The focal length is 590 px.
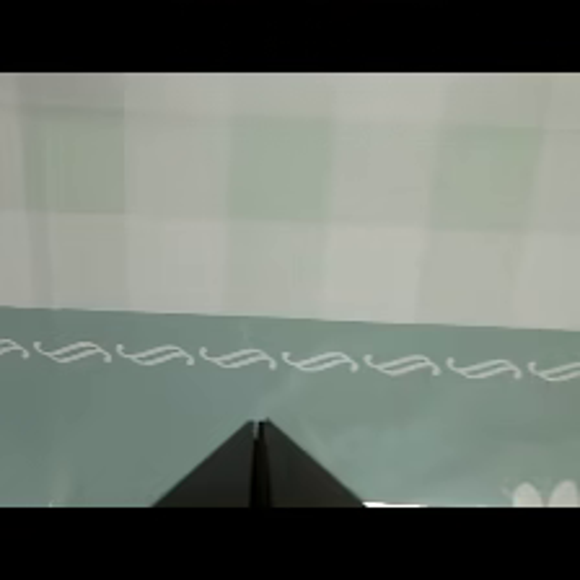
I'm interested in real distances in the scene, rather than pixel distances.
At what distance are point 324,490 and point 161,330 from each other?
14.4 centimetres

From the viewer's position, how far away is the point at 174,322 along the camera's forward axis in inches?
10.45

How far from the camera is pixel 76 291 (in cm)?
26.0

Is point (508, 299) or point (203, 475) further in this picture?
point (508, 299)

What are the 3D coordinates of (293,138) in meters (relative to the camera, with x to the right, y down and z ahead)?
(0.017, -0.075, 0.241)

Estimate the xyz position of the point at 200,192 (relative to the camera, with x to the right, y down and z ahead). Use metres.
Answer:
(-0.021, -0.054, 0.247)

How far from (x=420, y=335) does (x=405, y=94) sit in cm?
10.3

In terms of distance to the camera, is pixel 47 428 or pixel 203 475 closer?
pixel 203 475

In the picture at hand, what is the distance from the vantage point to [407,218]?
252 millimetres

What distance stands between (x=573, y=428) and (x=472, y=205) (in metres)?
0.121

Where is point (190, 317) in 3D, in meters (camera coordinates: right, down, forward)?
(-0.027, -0.002, 0.265)

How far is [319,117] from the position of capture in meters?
0.239

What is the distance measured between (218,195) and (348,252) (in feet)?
0.197

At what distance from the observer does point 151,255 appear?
0.254 meters

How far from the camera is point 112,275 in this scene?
0.257 metres

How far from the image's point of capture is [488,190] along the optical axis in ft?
0.818

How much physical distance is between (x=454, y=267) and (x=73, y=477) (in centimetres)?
20.3

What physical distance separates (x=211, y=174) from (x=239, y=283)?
0.156ft

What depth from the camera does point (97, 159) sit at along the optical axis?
0.798ft

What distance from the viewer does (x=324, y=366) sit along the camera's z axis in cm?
27.3
